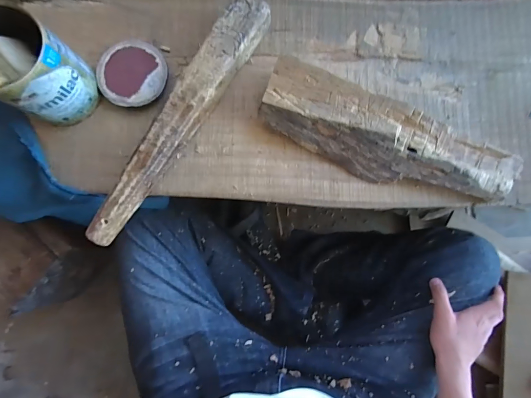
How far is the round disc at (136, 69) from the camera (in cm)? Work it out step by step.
Edges: (95, 73), (168, 73)
Real span ~ 10.2 cm
Apparent span = 168 - 95 = 73 px
Focal length ~ 310 px
Depth = focal length * real span / apparent span = 310 * 10.2 / 73 = 43.3 cm
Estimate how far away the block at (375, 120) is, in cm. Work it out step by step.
Edges: (264, 90), (511, 192)
Real span ~ 36.2 cm
Apparent span = sqrt((511 - 264)**2 + (192 - 90)**2) = 267 px
Depth = focal length * real span / apparent span = 310 * 36.2 / 267 = 42.0 cm
